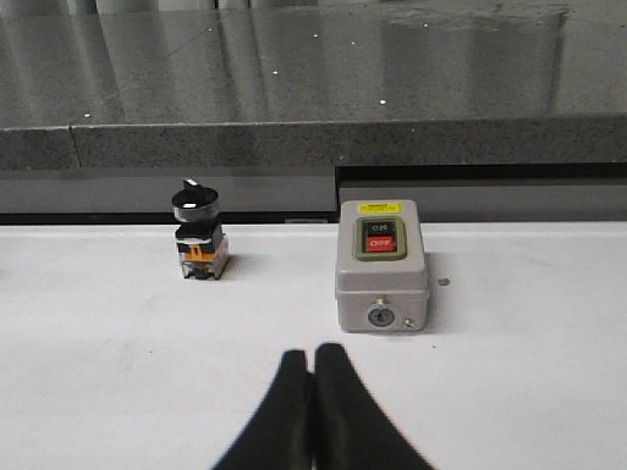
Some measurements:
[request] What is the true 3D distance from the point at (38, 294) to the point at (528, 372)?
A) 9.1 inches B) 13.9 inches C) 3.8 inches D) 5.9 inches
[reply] B
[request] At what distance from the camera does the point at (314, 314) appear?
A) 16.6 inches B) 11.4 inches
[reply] A
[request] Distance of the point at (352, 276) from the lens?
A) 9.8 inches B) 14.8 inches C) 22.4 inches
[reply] B
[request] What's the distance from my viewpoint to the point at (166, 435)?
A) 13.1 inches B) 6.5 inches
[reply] A
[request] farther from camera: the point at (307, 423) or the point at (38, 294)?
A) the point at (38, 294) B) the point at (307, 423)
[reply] A
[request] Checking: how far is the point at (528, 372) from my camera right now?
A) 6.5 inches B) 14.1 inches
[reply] B
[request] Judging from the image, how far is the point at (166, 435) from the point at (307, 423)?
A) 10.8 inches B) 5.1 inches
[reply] A
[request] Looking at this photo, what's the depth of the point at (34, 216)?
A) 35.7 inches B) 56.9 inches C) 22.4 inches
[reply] C
